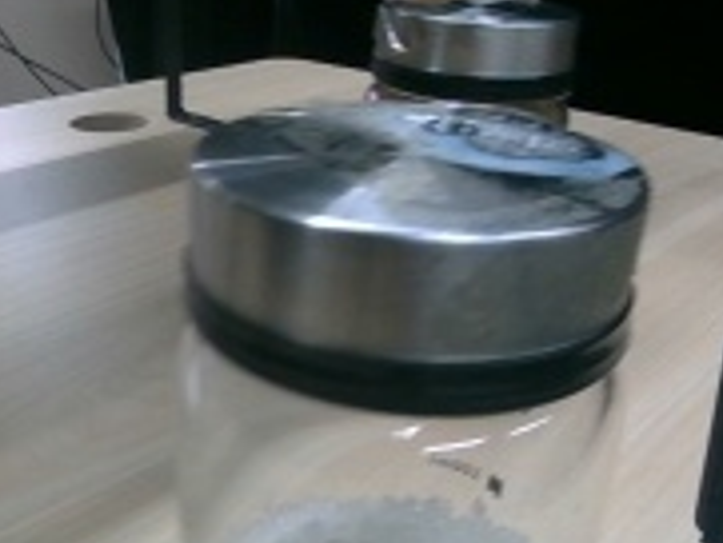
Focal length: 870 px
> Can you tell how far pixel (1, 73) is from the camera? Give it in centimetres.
157.2
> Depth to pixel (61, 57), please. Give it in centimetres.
166.1
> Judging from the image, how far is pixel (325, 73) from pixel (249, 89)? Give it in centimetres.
10.0
